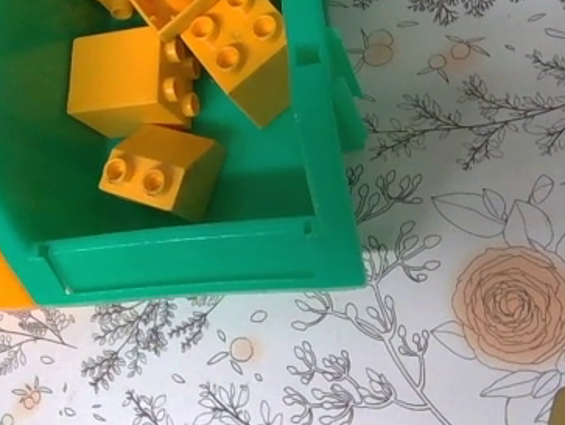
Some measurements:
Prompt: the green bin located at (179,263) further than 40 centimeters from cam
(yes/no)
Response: no

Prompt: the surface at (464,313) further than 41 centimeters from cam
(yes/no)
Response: no

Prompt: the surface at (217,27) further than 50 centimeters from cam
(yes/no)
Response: no

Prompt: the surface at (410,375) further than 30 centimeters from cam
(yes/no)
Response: no

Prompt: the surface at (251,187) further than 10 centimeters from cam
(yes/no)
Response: yes

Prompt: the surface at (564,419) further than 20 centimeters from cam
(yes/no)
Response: no

